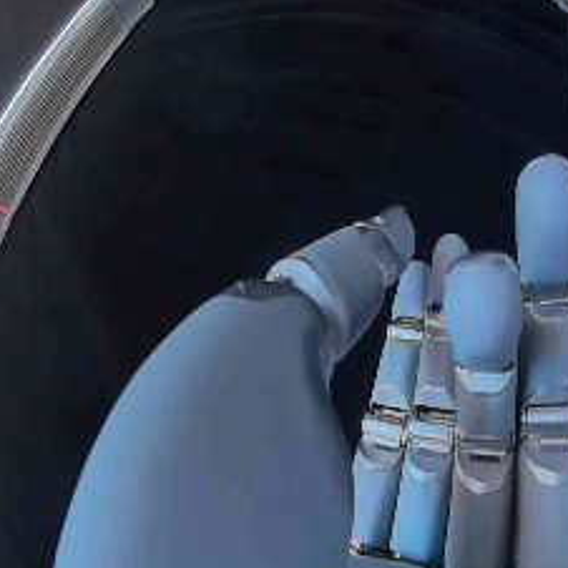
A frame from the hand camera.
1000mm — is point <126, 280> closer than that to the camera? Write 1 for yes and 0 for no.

1

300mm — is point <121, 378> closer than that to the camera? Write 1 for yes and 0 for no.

0

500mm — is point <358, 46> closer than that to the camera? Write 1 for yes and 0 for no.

0

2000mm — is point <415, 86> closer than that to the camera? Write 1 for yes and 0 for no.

1

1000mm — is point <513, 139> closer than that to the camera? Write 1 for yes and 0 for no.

1

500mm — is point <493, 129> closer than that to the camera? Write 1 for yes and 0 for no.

0

